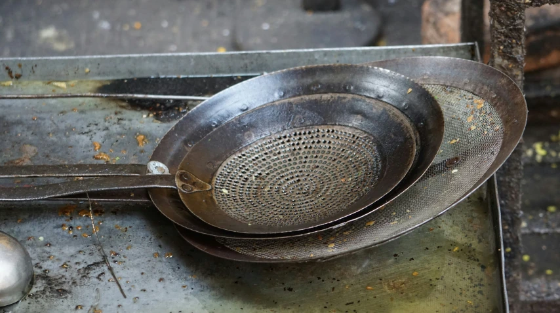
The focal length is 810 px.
Operator: What's the depth to the metal bracket @ (x=190, y=183)?
Robot: 32.8 inches
Operator: Guess how far the metal strainer @ (x=440, y=188) is from the lens.
Robot: 30.9 inches
Operator: In this picture, how far from the camera is the surface at (x=183, y=207)?
Robot: 32.3 inches
Operator: depth from camera for the surface at (x=359, y=55)
Robot: 39.9 inches
Operator: Depth estimate for the surface at (x=355, y=178), please.
Robot: 33.2 inches
